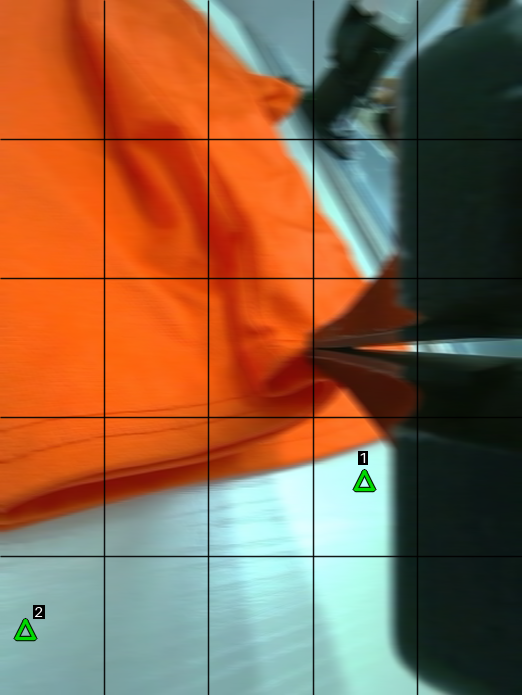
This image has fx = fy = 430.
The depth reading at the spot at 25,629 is 93 mm.
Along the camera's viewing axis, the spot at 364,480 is 199 mm out.
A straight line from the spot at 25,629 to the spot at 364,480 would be 145 mm long.
